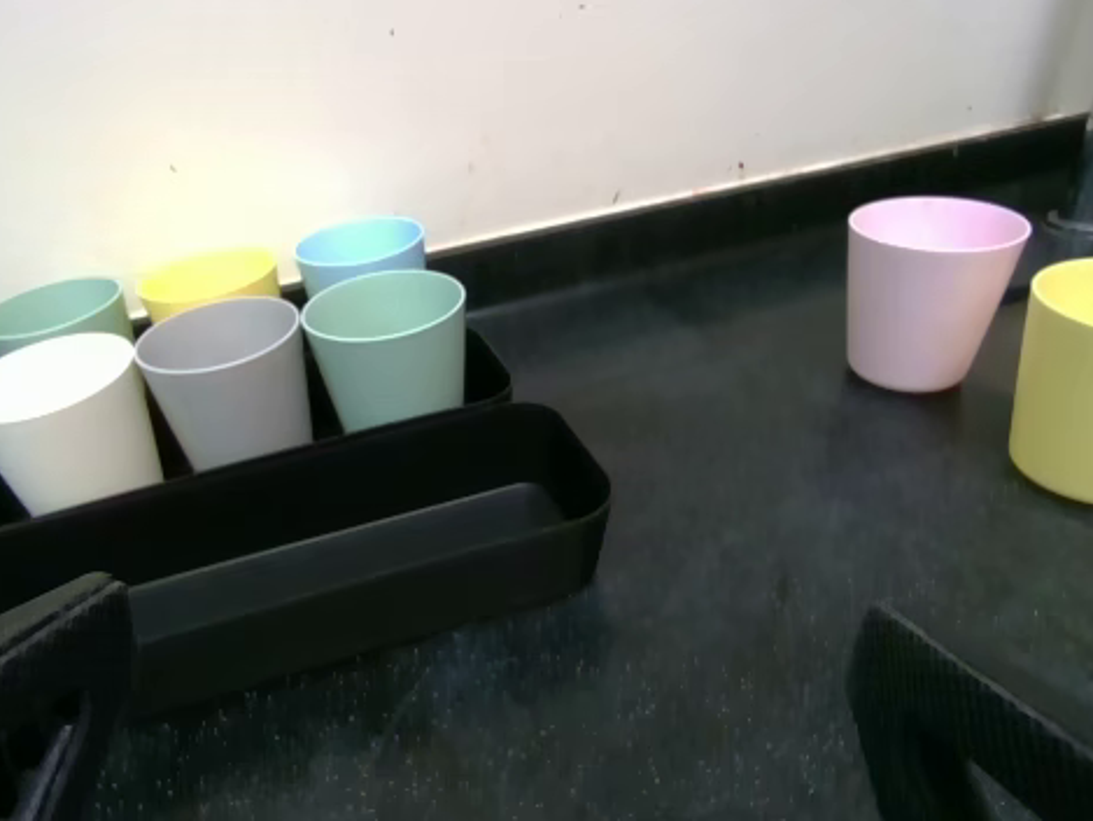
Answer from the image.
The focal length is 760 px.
[request] After turning the image a quarter turn clockwise, would the pink cup near [958, 276] sit above or below the teal cup near [378, 306]?
[reply] below
[request] If someone looks at this photo as it is, which side, left or right, should they search for the black tray near [315, 553]?
[reply] left
[request] Suppose the pink cup near [958, 276] is centered in the frame; which way should the camera turn to center the teal cup near [378, 306] instead, left or right?
[reply] left
